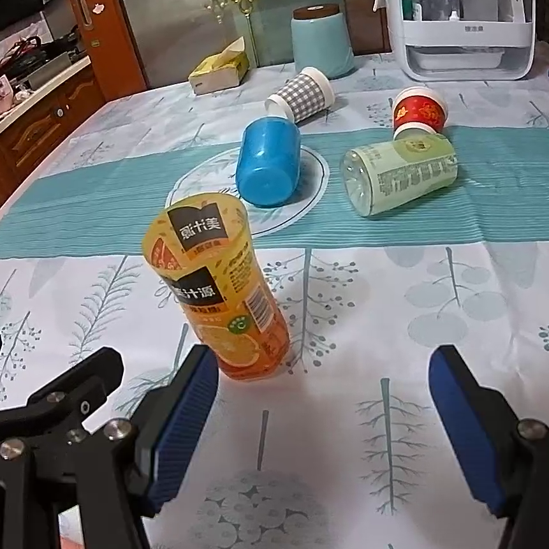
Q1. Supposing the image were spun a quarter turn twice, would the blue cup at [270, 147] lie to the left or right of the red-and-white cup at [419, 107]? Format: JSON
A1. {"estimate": "right"}

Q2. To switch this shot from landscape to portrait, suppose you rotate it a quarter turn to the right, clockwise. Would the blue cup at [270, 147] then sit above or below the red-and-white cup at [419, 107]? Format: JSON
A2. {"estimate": "above"}

